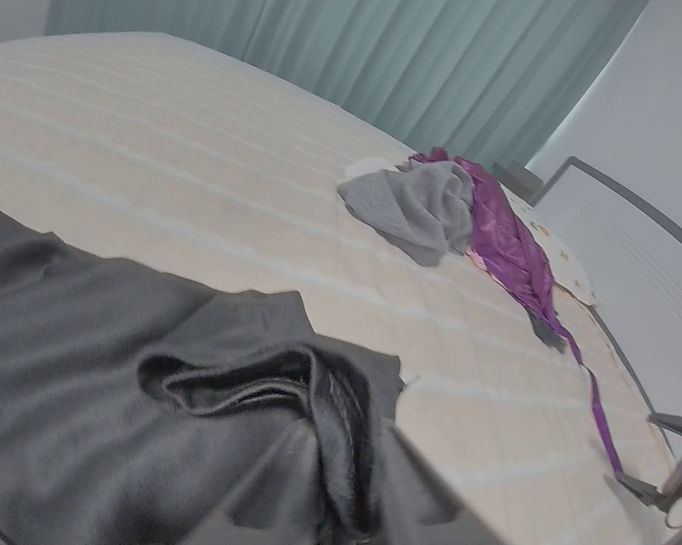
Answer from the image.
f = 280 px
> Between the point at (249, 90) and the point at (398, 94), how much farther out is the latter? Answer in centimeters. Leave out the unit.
69.2
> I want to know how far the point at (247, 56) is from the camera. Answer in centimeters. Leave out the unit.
120.8
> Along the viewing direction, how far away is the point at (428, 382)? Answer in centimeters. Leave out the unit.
21.0
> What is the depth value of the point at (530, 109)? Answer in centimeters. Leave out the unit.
124.3
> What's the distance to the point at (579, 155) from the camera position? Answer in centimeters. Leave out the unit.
105.3
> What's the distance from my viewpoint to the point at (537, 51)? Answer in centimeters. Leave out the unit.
102.7
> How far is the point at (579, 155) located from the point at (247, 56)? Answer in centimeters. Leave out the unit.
176.3
